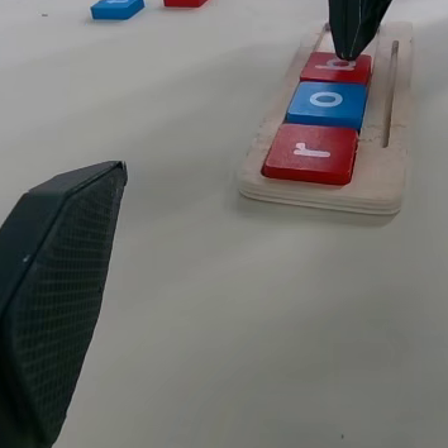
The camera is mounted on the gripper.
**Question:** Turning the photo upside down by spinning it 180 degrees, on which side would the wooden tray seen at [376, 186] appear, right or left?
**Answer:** Left

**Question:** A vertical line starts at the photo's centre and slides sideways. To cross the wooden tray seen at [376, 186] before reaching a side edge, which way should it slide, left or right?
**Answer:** Right

